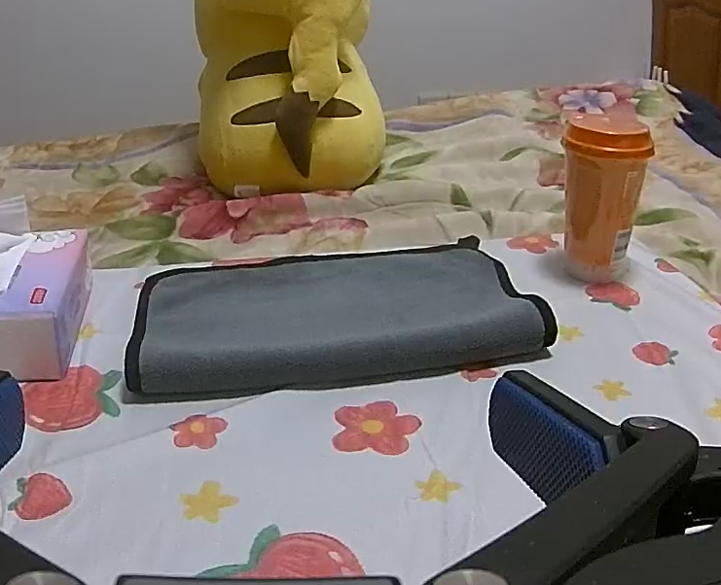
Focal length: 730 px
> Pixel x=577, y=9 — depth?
Pixel x=577, y=9 sits about 192.2 centimeters away.
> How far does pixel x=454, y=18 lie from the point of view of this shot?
The depth is 186.3 centimeters.
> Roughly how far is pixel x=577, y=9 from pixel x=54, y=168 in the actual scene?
Close to 157.4 centimeters.
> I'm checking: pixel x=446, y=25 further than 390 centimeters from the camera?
No.
